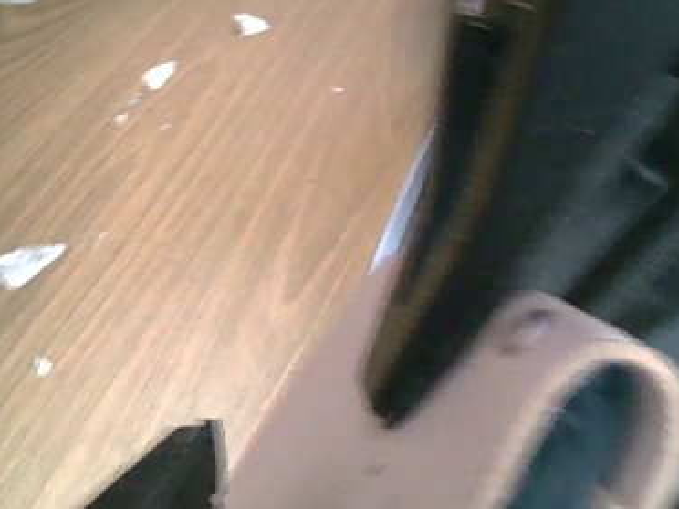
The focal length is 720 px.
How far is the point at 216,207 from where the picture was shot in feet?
1.090

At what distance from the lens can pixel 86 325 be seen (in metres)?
0.283

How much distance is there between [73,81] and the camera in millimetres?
307

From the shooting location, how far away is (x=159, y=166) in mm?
321

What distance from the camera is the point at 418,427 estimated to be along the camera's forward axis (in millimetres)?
93

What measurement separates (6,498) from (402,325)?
0.682 feet

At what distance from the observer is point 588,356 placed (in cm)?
7.2

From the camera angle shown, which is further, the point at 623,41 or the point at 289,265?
the point at 289,265

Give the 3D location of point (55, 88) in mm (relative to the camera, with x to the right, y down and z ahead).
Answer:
(-119, -70, 301)

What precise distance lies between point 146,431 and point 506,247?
230mm

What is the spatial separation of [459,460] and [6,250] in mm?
236

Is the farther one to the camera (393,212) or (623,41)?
(393,212)

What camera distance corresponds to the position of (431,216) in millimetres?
113

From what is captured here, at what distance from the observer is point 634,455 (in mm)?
69

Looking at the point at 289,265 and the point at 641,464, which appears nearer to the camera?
the point at 641,464

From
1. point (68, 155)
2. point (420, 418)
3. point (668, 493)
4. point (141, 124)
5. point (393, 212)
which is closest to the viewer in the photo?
point (668, 493)

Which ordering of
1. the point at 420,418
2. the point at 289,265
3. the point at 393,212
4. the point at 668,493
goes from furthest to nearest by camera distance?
1. the point at 393,212
2. the point at 289,265
3. the point at 420,418
4. the point at 668,493

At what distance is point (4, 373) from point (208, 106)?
152mm

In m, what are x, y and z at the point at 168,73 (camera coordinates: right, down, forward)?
(-0.080, -0.085, 0.337)

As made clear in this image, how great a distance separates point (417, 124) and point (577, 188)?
0.358 metres

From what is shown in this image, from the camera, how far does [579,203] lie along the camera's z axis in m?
0.086

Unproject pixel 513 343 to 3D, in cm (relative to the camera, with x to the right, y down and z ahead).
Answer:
(2.1, 1.1, 8.6)

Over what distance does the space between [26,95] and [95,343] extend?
10.5 centimetres
